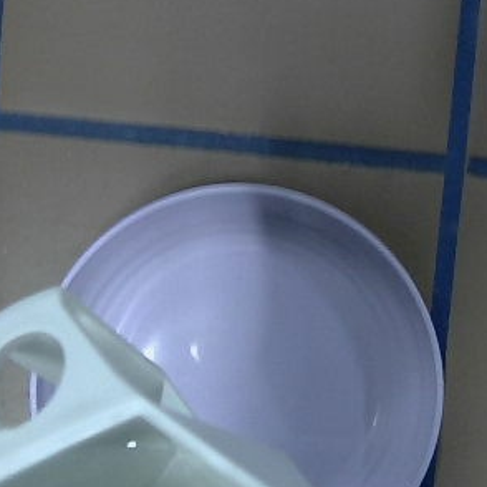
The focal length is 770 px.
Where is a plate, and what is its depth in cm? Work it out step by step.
Position in the image: (282, 320)
Endpoints: (131, 214), (436, 434)
Apparent span = sqrt((436 - 131)^2 + (434 - 214)^2) = 376 px
Physical span ≈ 18.2 cm
Distance = focal length * physical span / apparent span = 770 * 18.2 / 376 = 37.3 cm
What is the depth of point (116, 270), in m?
0.374
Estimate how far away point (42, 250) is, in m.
0.387
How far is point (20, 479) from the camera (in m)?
0.153
